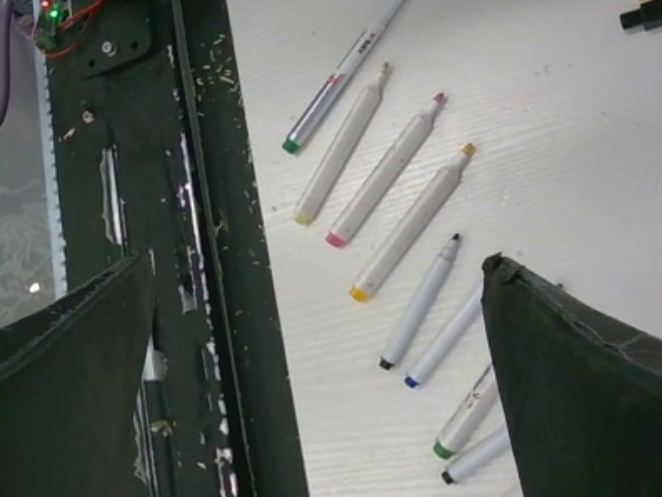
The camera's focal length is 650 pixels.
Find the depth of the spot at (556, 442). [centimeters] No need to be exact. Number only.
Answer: 11
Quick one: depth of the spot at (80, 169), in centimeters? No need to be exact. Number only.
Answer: 48
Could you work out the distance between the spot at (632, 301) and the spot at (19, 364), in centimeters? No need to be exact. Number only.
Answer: 32
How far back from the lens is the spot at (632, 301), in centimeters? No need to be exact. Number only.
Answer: 33
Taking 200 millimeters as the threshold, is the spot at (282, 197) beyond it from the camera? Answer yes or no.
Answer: yes
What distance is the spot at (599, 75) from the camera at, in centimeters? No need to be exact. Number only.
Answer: 35
